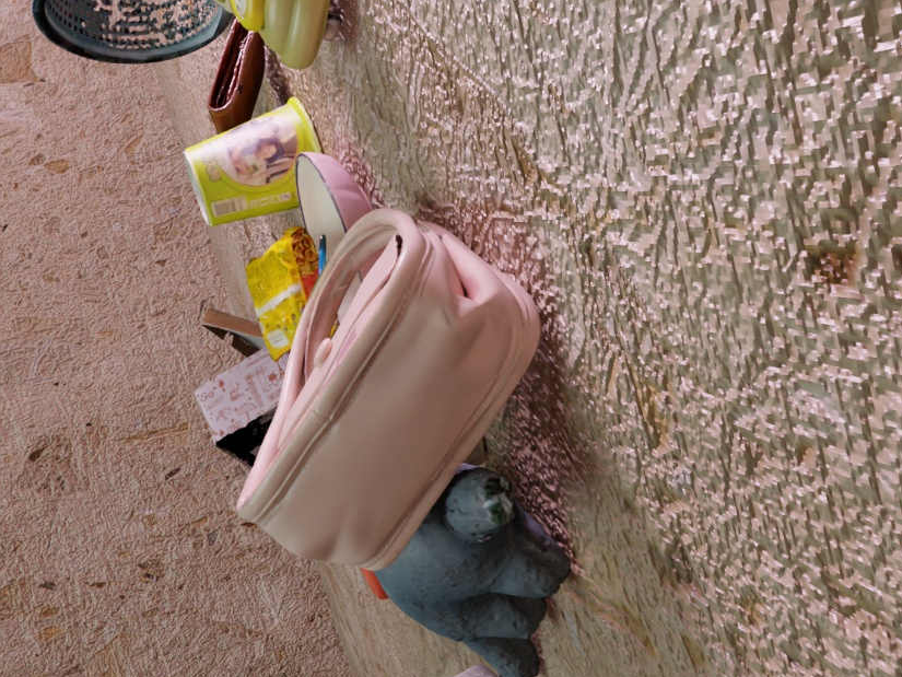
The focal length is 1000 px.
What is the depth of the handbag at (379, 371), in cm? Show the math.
Edge pixels: (471, 248), (286, 549)
Real span ≈ 21.9 cm
Apparent span = √((471 − 286)² + (549 − 248)²) = 353 px
Distance from the camera = focal length × real span ÷ apparent span = 1000 × 21.9 ÷ 353 = 62.0 cm
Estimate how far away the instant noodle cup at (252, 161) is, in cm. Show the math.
Edge pixels: (197, 201), (319, 142)
Real span ≈ 13.4 cm
Apparent span = √((319 − 197)² + (201 − 142)²) = 136 px
Distance from the camera = focal length × real span ÷ apparent span = 1000 × 13.4 ÷ 136 = 98.5 cm
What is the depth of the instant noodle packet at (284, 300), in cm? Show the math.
Edge pixels: (309, 235), (266, 348)
Real span ≈ 11.6 cm
Apparent span = √((309 − 266)² + (348 − 235)²) = 121 px
Distance from the camera = focal length × real span ÷ apparent span = 1000 × 11.6 ÷ 121 = 95.9 cm
